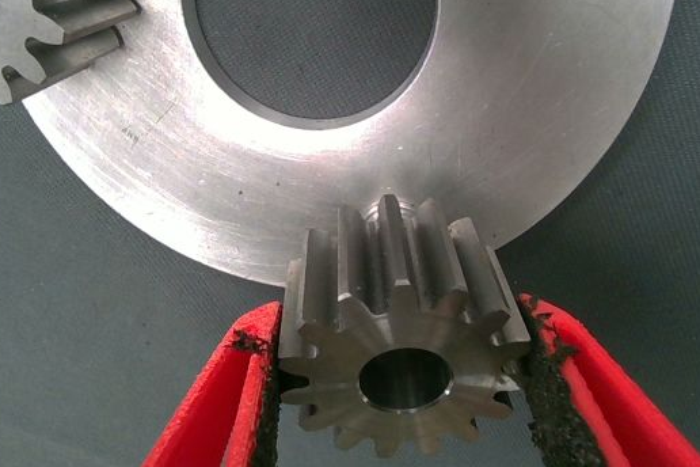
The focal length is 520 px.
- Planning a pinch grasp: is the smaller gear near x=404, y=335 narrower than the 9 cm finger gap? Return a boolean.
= true
